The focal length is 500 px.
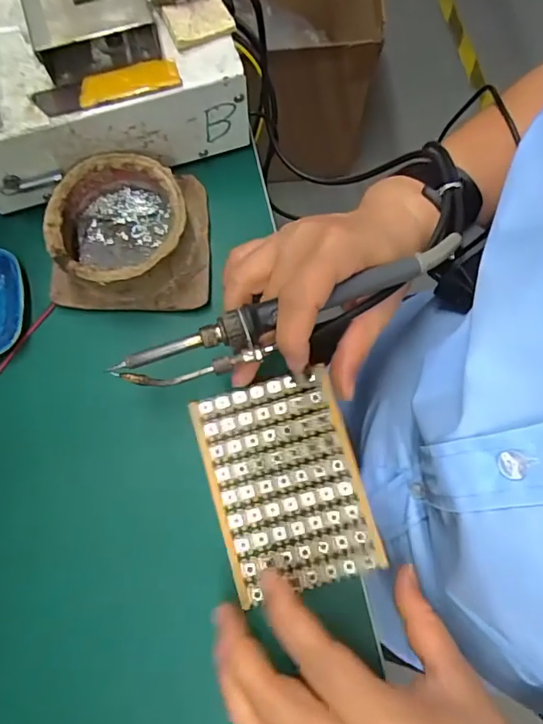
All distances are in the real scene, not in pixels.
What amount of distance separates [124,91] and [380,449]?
27.2cm

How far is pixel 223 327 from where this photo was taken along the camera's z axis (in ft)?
0.899

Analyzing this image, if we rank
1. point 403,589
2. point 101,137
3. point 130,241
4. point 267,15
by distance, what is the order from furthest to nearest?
point 267,15 > point 130,241 > point 101,137 > point 403,589

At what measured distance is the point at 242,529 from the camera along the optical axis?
0.294 meters

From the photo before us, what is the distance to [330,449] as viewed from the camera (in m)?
0.302

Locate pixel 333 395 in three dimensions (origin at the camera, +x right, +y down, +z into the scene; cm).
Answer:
(3.8, 2.0, 30.5)

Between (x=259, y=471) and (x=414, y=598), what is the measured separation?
0.108m

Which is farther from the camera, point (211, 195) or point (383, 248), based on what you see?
point (211, 195)

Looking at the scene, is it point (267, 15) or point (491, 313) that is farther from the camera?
point (267, 15)

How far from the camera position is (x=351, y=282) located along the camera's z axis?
277 millimetres

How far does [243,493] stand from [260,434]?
37 millimetres

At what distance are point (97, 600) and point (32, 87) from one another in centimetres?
40.2

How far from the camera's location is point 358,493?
11.63 inches

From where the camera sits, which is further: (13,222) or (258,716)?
(13,222)

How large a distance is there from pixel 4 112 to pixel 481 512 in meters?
0.325

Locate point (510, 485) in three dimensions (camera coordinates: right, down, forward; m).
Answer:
(0.096, 0.050, 0.202)

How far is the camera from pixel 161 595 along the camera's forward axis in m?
0.469

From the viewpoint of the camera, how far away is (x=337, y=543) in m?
0.290

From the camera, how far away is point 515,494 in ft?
0.658

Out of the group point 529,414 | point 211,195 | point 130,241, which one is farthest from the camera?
point 211,195

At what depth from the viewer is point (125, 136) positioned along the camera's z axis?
30.9cm

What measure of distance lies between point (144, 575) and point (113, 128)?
1.241 ft

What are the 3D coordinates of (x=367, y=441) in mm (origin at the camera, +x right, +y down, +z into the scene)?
(68, 56, 354)
